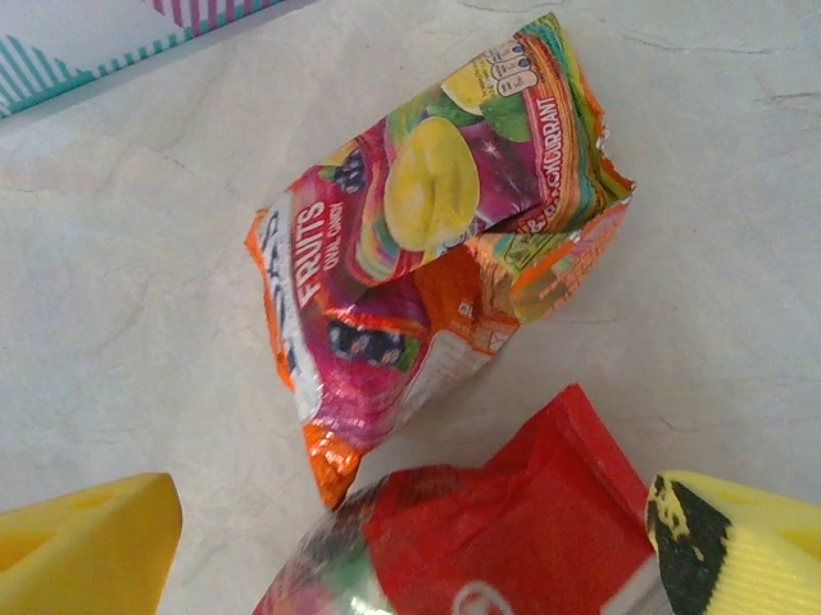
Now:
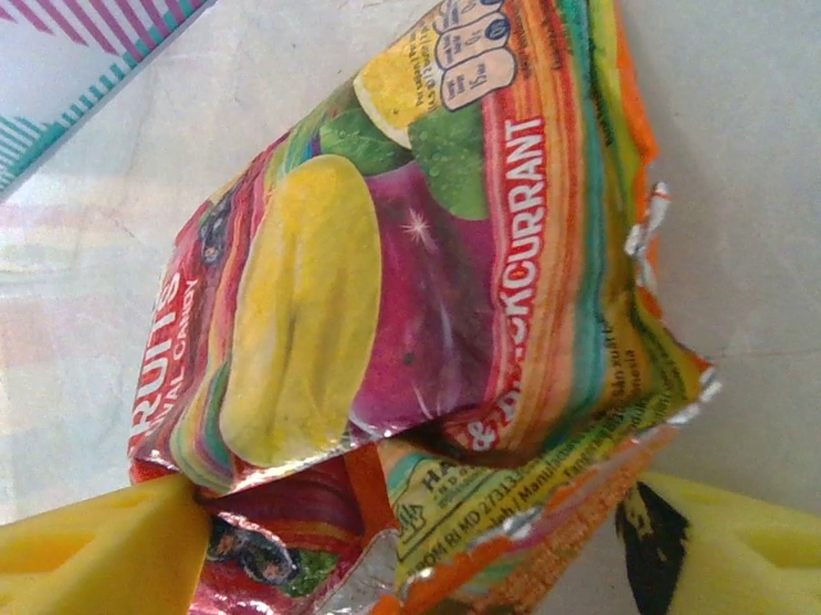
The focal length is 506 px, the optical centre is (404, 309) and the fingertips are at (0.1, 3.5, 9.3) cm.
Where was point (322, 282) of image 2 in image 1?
[446, 166]
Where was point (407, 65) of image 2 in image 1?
[474, 78]
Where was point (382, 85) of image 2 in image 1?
[459, 87]
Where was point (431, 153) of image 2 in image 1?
[496, 115]
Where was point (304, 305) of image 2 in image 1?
[437, 175]
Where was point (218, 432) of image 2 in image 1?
[392, 239]
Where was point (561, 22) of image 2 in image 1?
[555, 60]
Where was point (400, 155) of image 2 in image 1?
[475, 118]
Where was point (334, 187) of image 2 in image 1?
[441, 130]
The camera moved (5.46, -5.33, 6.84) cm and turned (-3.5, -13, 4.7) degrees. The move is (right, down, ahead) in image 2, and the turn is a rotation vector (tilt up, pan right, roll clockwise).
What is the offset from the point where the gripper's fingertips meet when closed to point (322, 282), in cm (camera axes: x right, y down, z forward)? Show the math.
In image 1: (446, 166)
Lens distortion: small
With the camera's turn undone = (446, 166) rotated by (3.5, 13, -4.7) degrees = (554, 117)
Parallax in x = 554 - 322 = 232 px
Pixels from centre = 554 - 404 = 150 px
Depth = (focal length * move right - pixels from centre * move ahead) / parallax = (506 * 5.46 - 150 * 6.84) / 232 = (2762.76 - 1026) / 232 = 1736.76 / 232 = 7.5 cm
Right of the camera = (x - centre x) * depth / focal length = (322 - 404) * 7.5 / 506 = -1.2 cm
Down from the camera = (y - centre y) * depth / focal length = (282 - 309) * 7.5 / 506 = -0.4 cm
From the fingertips = (right, down, depth) - fingertips = (-1.2, -0.4, 7.5) - (0.1, 3.5, 9.3) = (-1.3, -3.9, -1.8) cm
Would the fingertips close on that exact spot? no
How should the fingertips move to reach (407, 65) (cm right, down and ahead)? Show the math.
In image 1: (474, 78)
Lens distortion: small
With the camera's turn undone = (474, 78) rotated by (3.5, 13, -4.7) degrees = (578, 15)
Parallax in x = 578 - 407 = 171 px
Pixels from centre = 578 - 404 = 174 px
Depth = (focal length * move right - pixels from centre * move ahead) / parallax = (506 * 5.46 - 174 * 6.84) / 171 = (2762.76 - 1190.16) / 171 = 1572.6 / 171 = 9.2 cm
Right of the camera = (x - centre x) * depth / focal length = (407 - 404) * 9.2 / 506 = 0.1 cm
Down from the camera = (y - centre y) * depth / focal length = (65 - 309) * 9.2 / 506 = -4.4 cm
From the fingertips = (right, down, depth) - fingertips = (0.1, -4.4, 9.2) - (0.1, 3.5, 9.3) = (0.0, -7.9, -0.1) cm
Would the fingertips close on that exact spot? no
